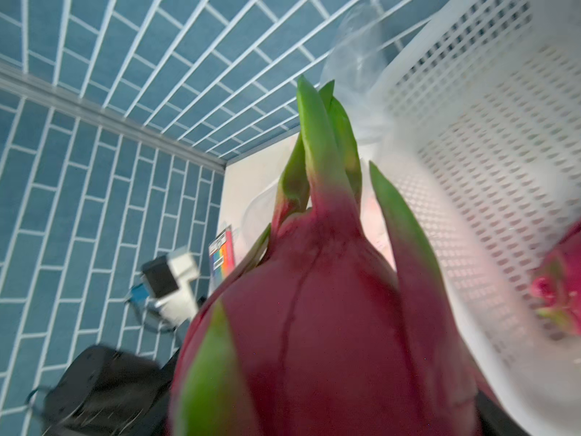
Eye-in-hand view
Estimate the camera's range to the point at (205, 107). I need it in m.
0.588
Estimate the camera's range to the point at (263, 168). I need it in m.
0.640
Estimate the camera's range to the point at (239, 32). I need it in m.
0.399
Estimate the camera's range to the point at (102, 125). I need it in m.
0.647
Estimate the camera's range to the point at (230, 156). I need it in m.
0.817
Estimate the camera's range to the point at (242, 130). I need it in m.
0.662
